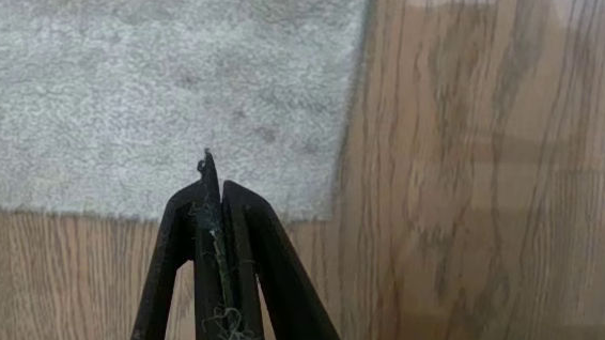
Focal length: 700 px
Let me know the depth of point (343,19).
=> 455 millimetres
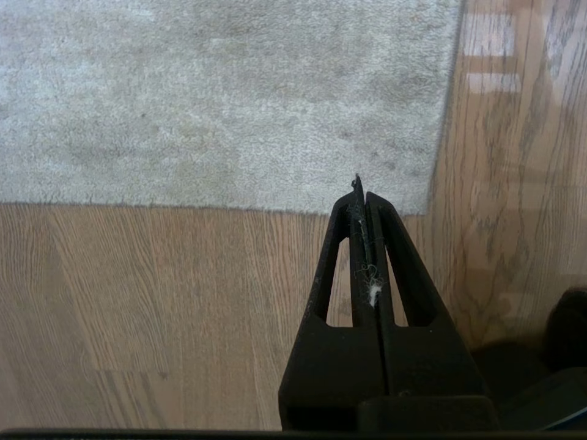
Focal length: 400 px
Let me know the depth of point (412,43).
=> 401 millimetres
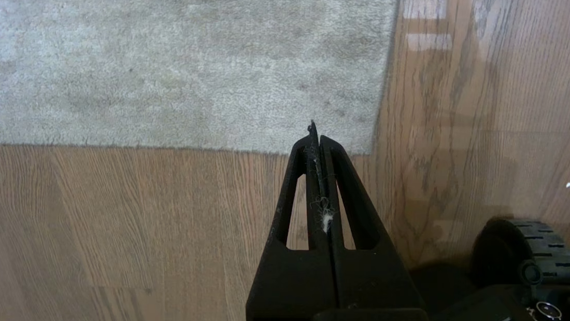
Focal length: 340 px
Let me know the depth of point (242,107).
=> 459 millimetres
